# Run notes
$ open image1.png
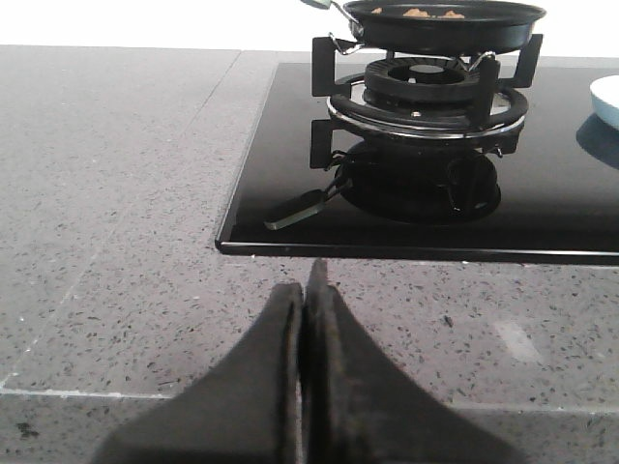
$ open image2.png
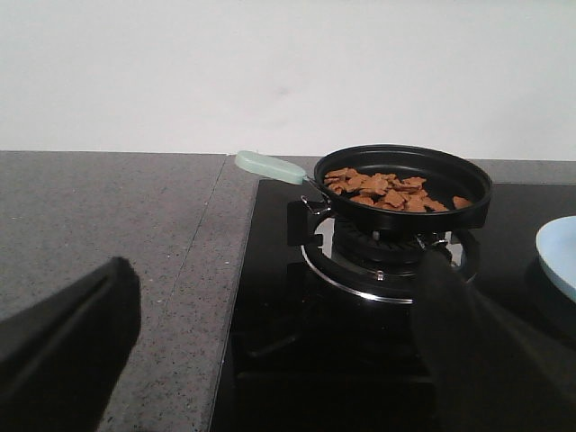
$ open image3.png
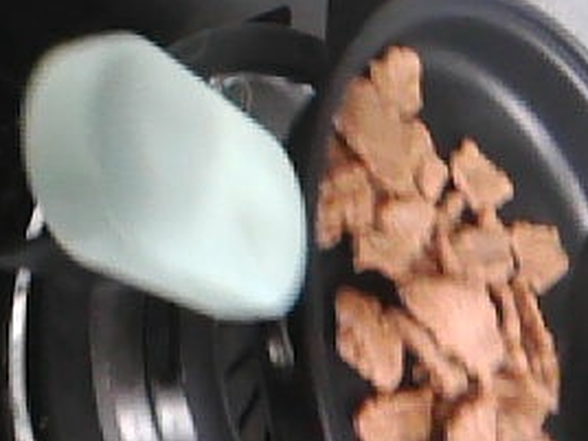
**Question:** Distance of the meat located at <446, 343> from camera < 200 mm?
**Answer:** No

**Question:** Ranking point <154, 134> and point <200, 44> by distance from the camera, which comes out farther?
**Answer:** Point <200, 44>

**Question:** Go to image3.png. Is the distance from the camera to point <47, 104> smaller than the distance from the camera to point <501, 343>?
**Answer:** Yes

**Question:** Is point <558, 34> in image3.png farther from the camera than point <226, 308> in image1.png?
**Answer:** Yes

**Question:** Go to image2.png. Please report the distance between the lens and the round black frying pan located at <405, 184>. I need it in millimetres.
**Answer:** Approx. 427 mm

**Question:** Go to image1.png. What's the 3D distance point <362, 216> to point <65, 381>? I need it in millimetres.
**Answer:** Approx. 165 mm

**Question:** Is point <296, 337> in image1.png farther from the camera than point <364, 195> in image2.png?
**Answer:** No

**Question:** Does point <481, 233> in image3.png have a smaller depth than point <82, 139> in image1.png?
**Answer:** Yes

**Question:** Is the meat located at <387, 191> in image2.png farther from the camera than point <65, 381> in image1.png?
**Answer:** Yes

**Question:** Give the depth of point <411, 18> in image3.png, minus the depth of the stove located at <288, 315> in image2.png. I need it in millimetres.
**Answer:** -122 mm

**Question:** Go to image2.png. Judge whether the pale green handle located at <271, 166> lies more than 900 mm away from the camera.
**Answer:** No

